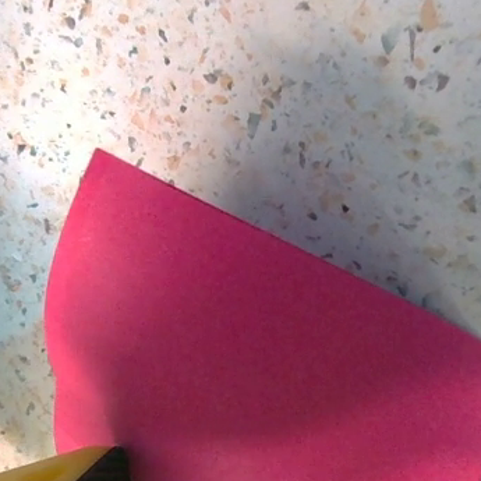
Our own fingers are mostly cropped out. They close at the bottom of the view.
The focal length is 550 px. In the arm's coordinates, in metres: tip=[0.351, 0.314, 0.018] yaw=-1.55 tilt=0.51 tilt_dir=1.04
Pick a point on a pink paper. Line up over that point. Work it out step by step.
Pink paper: pixel (311, 425)
Going straight down, the gripper lands at: (327, 457)
Gap right in the image ≈ -0.003 m
Gap up in the image ≈ 0.006 m
Image right, in the arm's axes = (cos(yaw), sin(yaw)) = (cos(-1.55), sin(-1.55)) = (0.021, -1.000)
Image up, in the arm's axes = (-sin(yaw), cos(yaw)) = (1.000, 0.021)
Move = gap right × image right + gap up × image up = -0.003 × (0.021, -1.000) + 0.006 × (1.000, 0.021) = (0.006, 0.003) m
Target = tip + move = (0.351, 0.314) + (0.006, 0.003) = (0.357, 0.317) m
Length of the move = √(0.006² + 0.003²) = 0.007 m
Lined up before moving (within 0.02 m)? 0.007 < 0.02, so yes
